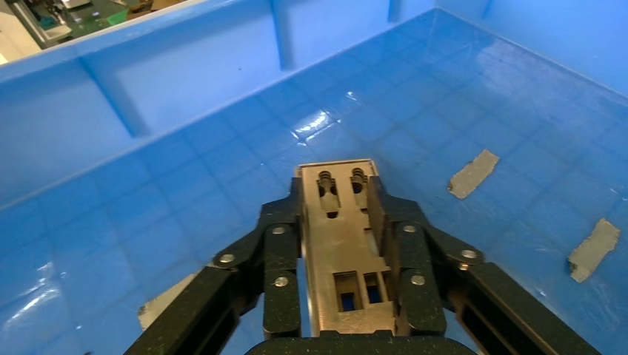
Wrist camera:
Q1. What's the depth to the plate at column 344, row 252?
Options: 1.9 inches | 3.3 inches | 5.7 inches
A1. 5.7 inches

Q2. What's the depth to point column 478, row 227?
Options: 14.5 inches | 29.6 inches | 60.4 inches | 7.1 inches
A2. 7.1 inches

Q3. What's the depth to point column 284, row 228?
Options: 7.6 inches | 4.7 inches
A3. 4.7 inches

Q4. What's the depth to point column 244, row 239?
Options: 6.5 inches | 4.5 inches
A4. 4.5 inches

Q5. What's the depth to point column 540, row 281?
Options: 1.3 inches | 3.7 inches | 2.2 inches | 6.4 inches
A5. 6.4 inches

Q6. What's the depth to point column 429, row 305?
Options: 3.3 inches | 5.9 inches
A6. 3.3 inches

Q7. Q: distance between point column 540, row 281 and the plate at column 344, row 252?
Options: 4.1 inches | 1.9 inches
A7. 4.1 inches

